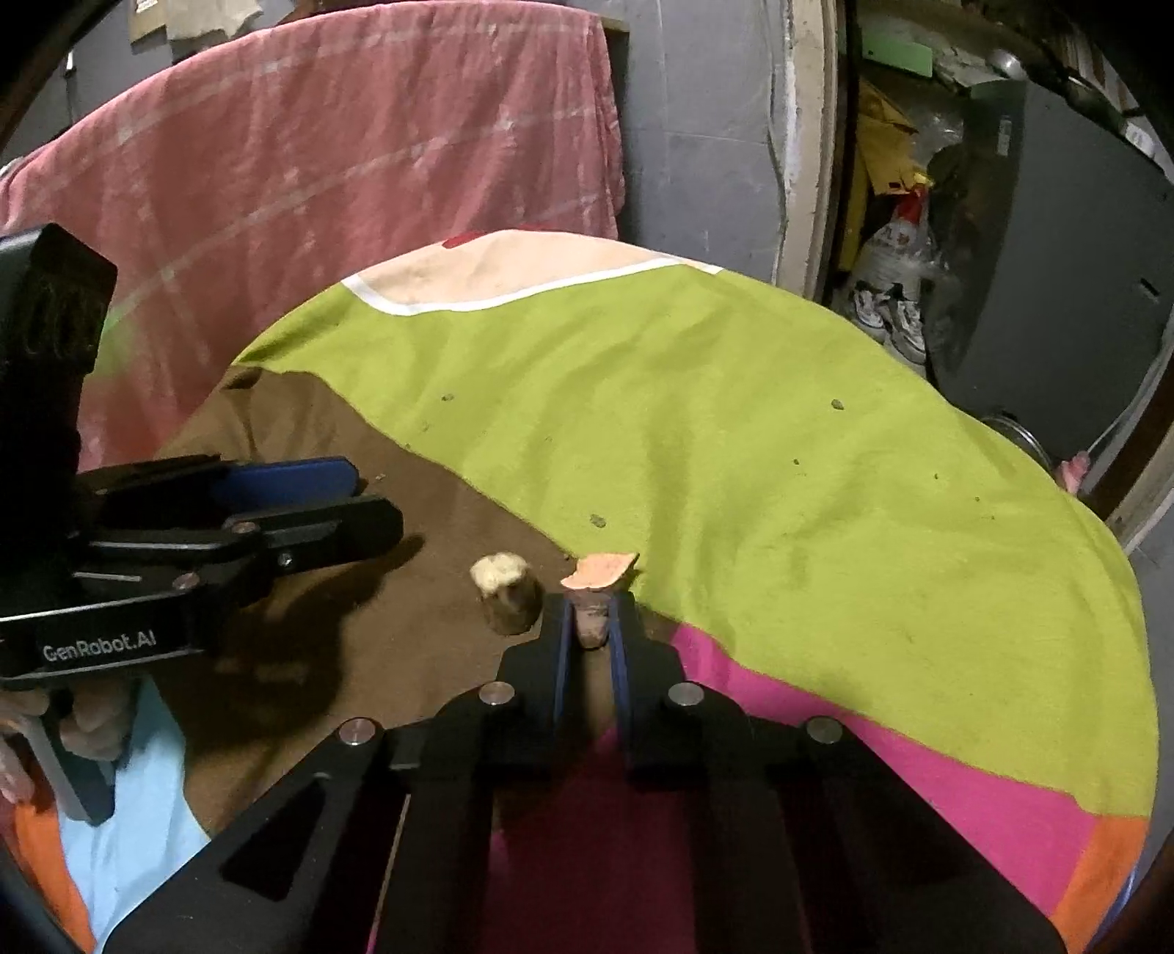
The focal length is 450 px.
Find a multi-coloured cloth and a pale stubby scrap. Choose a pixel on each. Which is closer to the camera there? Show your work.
Multi-coloured cloth: at (734, 441), depth ≈ 15.1 cm
Pale stubby scrap: at (506, 595), depth ≈ 11.1 cm
Compare the depths: 11.1 < 15.1
Answer: pale stubby scrap
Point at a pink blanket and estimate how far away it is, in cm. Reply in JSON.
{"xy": [330, 162], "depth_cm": 21.3}
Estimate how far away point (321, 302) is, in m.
0.220
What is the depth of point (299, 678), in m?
0.106
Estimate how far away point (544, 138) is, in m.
0.343
